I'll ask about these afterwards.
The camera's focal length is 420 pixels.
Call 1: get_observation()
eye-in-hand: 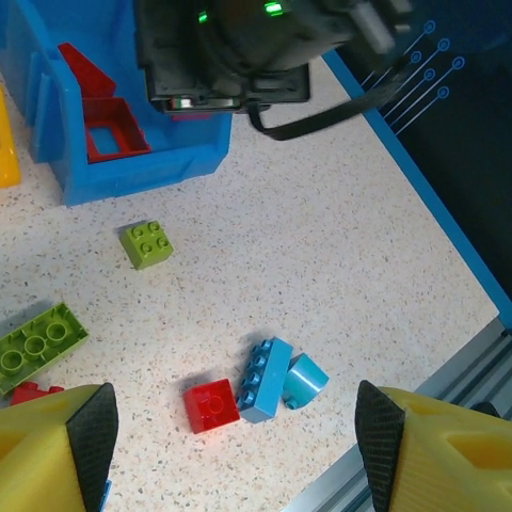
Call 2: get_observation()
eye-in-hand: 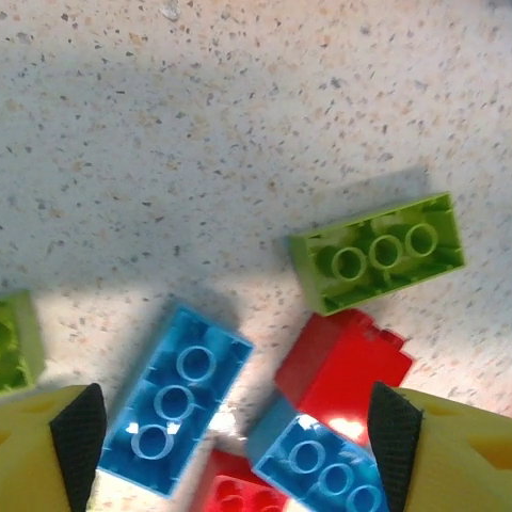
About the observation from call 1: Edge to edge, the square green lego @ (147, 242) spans 3.6 cm.
